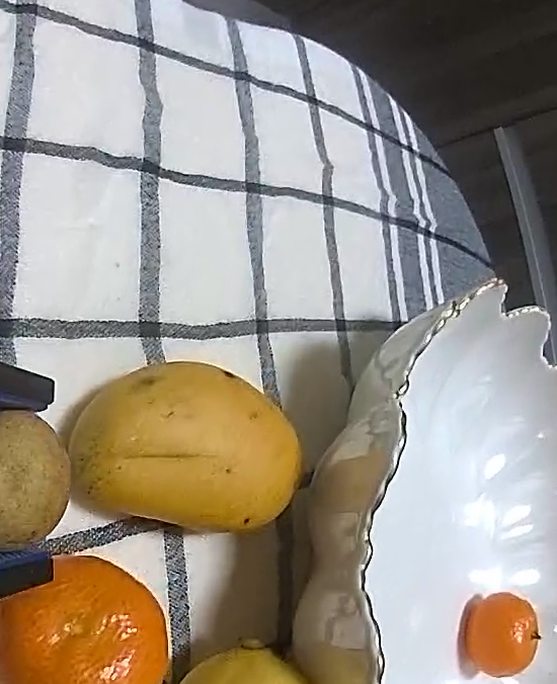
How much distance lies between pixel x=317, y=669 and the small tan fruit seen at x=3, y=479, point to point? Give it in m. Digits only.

0.120

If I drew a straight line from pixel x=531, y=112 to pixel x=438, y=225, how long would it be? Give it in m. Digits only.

0.550

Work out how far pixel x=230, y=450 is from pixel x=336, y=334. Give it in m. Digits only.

0.120

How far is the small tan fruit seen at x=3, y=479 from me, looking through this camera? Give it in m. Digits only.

0.096

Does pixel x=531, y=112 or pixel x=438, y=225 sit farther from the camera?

pixel x=531, y=112

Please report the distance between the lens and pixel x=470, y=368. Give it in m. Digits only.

0.310

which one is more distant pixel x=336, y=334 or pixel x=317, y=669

pixel x=336, y=334

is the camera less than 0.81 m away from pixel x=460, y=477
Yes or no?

yes

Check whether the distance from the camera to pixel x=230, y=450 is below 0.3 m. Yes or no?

yes

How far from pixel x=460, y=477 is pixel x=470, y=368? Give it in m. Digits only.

0.065

